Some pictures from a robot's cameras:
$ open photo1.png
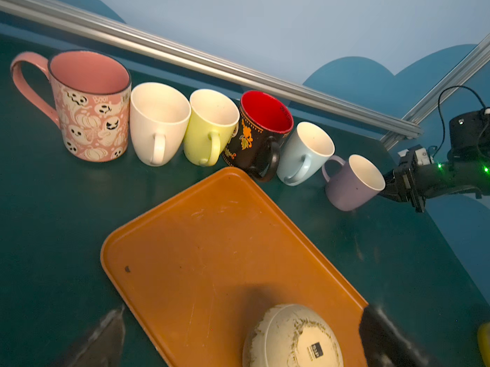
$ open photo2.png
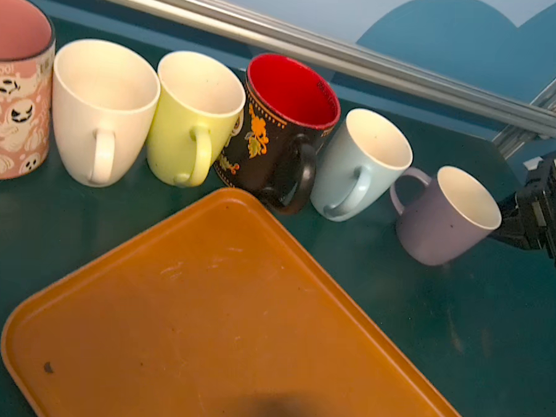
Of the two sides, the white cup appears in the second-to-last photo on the left.
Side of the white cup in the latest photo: left.
